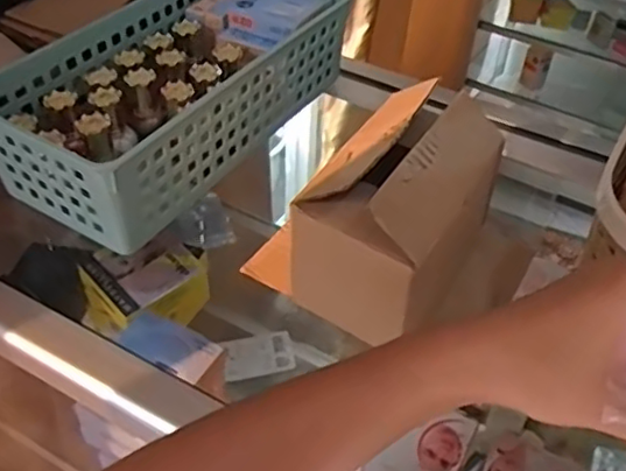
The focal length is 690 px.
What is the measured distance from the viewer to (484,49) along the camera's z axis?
6.741 ft

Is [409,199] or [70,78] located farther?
[70,78]

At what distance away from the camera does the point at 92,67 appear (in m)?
0.514

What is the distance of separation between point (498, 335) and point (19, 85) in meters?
0.366

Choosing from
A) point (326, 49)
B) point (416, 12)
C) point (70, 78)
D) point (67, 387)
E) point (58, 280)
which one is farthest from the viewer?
point (416, 12)

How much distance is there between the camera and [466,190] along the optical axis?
1.257ft

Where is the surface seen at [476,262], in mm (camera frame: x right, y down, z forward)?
(109, 18, 457)

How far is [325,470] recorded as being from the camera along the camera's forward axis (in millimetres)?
315

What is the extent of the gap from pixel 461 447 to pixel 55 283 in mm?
455

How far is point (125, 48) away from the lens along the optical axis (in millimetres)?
533

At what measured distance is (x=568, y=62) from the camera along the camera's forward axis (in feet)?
5.926

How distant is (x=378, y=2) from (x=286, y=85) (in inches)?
32.49

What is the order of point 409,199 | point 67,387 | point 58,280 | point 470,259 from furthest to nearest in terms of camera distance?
point 58,280 → point 470,259 → point 67,387 → point 409,199

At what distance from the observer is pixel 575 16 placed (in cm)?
172.6

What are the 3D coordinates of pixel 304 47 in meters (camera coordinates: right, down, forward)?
(-0.006, -0.146, 0.528)

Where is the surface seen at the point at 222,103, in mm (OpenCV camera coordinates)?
(-61, -90, 464)

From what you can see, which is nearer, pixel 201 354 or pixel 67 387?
pixel 67 387

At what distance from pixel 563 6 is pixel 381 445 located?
5.540 ft

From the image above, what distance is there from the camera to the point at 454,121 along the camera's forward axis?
40.1cm

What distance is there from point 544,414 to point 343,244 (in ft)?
0.439

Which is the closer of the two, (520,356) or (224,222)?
(520,356)

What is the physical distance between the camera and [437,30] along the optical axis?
1.600 metres

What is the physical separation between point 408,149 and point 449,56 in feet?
4.667
